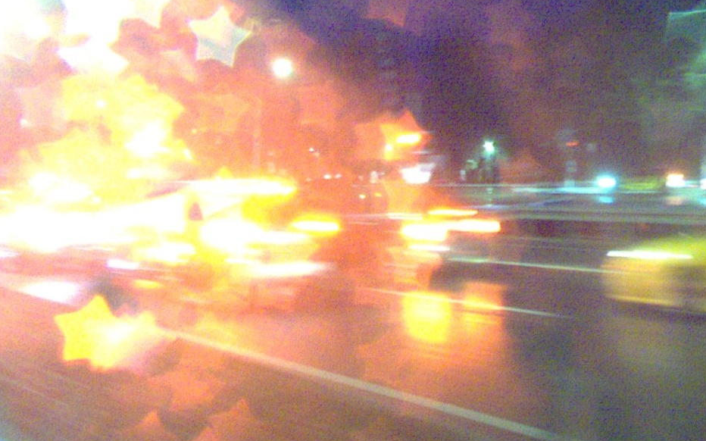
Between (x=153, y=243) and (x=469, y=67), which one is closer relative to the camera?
(x=153, y=243)

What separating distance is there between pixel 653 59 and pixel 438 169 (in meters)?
30.5

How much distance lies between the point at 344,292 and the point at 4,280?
20.0 ft

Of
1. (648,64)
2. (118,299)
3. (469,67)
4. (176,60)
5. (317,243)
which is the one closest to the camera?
(317,243)

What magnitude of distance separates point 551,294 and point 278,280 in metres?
3.40

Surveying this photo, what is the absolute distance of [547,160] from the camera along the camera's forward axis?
58688 millimetres

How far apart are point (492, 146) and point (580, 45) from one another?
14272mm

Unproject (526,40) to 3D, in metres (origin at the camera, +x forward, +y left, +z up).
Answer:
(67.47, -15.99, 16.06)

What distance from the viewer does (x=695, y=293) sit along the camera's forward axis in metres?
7.53

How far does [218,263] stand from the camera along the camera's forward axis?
29.4 ft

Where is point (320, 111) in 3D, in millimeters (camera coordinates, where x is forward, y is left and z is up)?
(74116, 2922, 10310)

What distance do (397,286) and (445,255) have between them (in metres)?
0.87

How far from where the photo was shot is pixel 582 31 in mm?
51667

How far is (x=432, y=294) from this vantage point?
993 centimetres

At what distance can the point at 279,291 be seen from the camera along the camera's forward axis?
9394 millimetres

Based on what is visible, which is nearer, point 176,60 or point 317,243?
point 317,243

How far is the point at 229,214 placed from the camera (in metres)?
9.16

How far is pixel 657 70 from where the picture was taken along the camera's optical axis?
48.0m

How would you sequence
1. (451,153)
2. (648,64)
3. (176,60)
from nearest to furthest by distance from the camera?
(451,153)
(176,60)
(648,64)

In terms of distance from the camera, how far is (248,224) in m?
9.21

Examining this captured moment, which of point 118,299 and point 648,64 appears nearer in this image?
point 118,299

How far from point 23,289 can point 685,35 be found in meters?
50.3

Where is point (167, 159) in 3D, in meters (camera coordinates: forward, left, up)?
(27.94, 6.52, 2.15)
